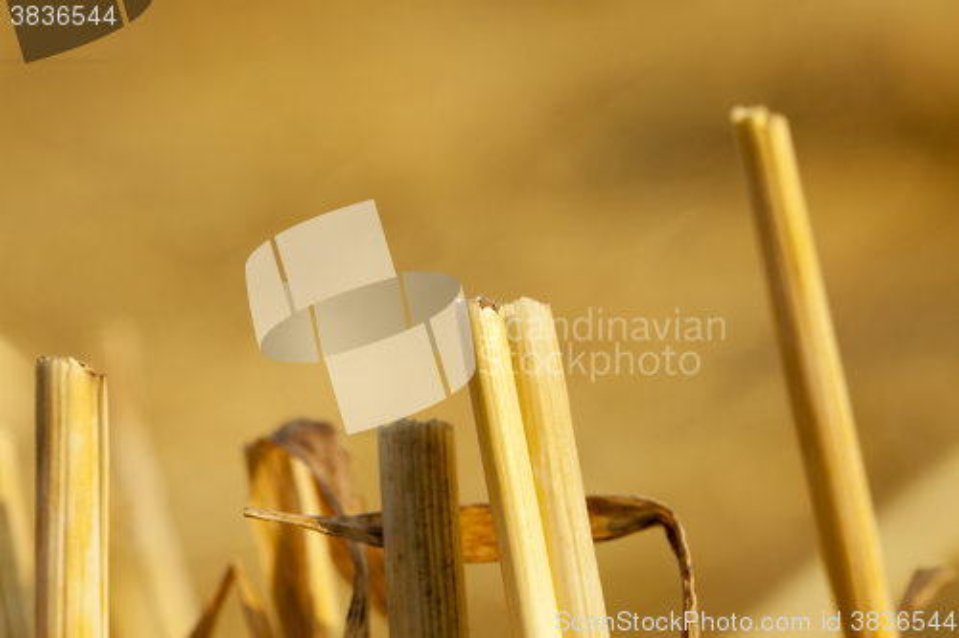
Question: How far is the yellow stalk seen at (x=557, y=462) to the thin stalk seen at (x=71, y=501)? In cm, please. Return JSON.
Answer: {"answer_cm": 3}

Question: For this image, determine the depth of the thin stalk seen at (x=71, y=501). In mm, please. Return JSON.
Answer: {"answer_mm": 64}

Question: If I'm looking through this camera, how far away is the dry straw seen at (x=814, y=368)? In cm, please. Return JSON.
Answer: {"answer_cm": 6}

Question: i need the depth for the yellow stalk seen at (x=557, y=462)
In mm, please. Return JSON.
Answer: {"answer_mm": 64}

